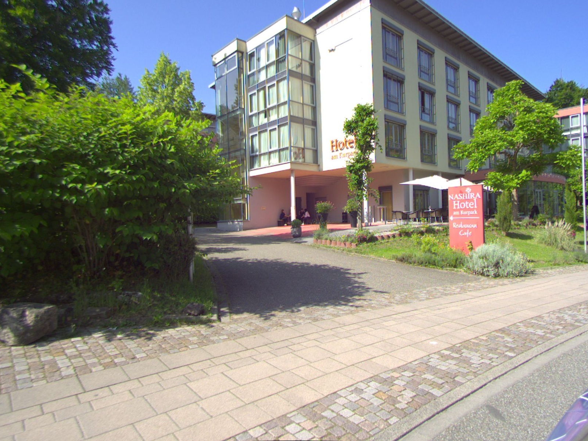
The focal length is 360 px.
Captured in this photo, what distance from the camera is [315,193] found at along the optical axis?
31.3 meters

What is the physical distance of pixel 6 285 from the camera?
17.7 feet

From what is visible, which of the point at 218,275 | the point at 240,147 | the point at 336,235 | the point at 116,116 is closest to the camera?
the point at 116,116

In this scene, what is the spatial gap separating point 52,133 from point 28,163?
470mm

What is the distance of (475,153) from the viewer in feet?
70.6

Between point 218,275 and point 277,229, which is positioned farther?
point 277,229

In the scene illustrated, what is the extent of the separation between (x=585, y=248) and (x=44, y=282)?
70.5 feet

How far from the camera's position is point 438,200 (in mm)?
28174

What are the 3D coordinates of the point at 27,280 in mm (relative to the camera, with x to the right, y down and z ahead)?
(-4039, 879, 5594)

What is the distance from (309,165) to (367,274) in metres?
15.9

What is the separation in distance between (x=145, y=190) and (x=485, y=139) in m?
21.5

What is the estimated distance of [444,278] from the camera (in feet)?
30.7

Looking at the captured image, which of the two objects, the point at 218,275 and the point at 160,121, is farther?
the point at 218,275

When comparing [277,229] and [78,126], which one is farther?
[277,229]

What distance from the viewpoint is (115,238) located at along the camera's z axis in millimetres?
5906

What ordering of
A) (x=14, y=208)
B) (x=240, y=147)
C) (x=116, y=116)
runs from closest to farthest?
(x=116, y=116), (x=14, y=208), (x=240, y=147)

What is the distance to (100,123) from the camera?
533cm

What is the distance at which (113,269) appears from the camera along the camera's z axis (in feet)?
19.8

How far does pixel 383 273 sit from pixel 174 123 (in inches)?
255

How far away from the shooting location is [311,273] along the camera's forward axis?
29.7 feet

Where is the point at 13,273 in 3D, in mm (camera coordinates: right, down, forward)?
(-4368, 799, 5741)

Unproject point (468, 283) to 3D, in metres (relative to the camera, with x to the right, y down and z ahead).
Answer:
(4.15, 1.43, 8.63)

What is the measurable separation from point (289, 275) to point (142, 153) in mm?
4650
